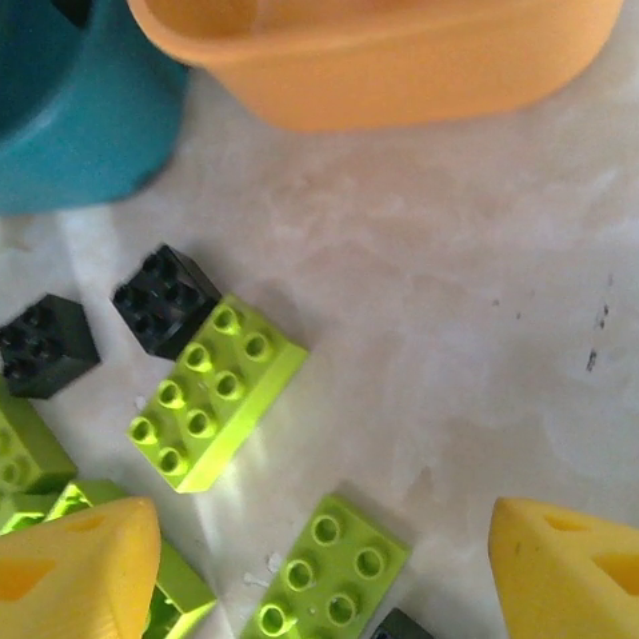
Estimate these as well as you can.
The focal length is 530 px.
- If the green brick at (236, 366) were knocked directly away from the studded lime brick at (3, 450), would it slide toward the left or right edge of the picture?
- right
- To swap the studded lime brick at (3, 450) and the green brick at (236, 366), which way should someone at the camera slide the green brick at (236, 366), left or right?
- left
